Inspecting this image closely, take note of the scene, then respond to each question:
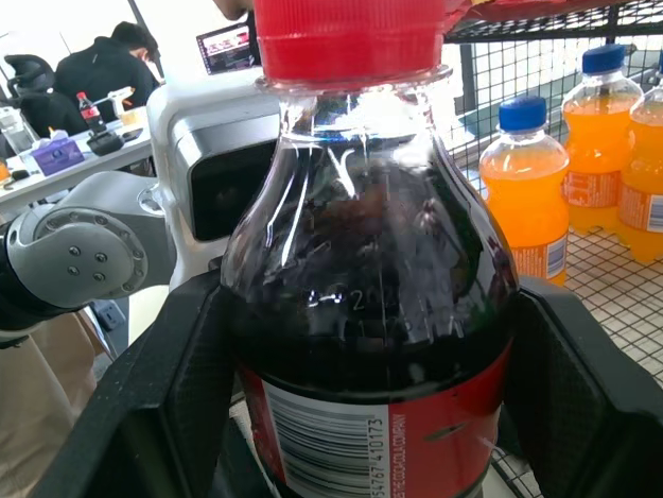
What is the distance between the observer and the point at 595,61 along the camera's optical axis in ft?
1.124

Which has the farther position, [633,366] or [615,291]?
[615,291]

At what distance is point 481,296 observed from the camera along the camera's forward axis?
0.069m

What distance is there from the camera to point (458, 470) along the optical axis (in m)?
0.077

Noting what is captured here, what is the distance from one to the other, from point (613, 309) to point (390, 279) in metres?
0.329

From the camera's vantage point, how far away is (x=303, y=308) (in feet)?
0.221

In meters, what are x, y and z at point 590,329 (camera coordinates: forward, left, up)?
(0.068, -0.042, -0.013)

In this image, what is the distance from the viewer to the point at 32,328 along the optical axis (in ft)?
0.801

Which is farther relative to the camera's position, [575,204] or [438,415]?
[575,204]

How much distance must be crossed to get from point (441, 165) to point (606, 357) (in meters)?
0.039

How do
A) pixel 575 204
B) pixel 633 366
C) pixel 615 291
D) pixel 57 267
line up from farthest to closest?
pixel 575 204, pixel 615 291, pixel 57 267, pixel 633 366

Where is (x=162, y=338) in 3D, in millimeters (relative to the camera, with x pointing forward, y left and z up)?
(67, 27, -14)

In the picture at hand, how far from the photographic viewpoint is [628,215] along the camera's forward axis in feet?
1.103

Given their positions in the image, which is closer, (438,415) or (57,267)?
(438,415)

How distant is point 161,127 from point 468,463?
0.403 ft

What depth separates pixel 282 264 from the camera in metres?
0.071

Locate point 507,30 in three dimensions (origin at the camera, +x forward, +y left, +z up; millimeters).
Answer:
(225, -94, 117)

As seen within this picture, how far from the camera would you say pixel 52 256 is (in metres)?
0.204

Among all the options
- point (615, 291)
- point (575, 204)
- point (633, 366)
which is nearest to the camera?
point (633, 366)

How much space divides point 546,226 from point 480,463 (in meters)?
0.254

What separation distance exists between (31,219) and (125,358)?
19.2 cm

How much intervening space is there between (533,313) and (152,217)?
17.6 cm

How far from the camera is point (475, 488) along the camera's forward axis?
0.085m
